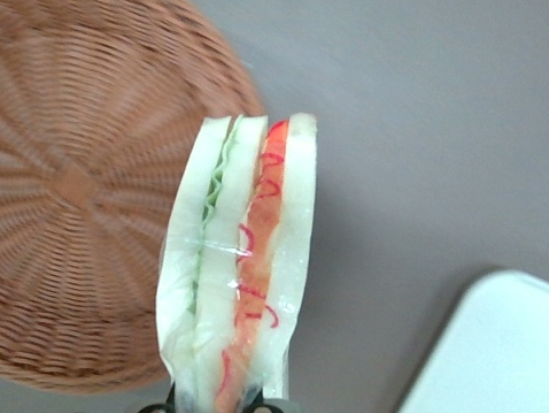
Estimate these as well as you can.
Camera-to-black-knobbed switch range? not in view
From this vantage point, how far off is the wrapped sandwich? 14.5 cm
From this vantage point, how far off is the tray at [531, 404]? 35.5 cm
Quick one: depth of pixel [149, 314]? 34.0 cm
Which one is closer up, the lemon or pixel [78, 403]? lemon not found
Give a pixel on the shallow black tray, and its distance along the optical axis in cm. no shallow black tray visible
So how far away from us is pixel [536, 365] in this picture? 34.9 cm
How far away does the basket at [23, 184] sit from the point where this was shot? 32.8 cm
